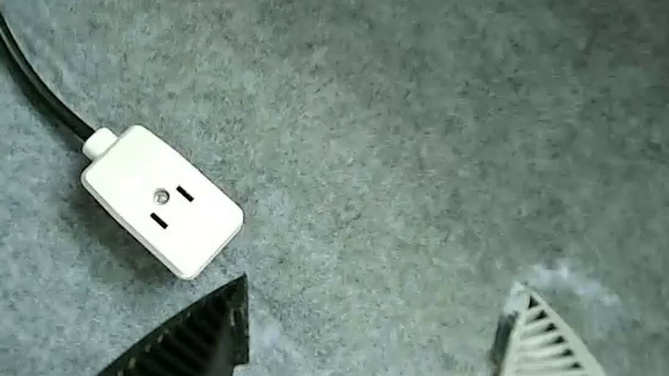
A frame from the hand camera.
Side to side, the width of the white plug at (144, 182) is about 0.030 m.
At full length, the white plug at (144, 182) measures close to 0.058 m.
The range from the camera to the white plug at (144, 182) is 0.182 m.
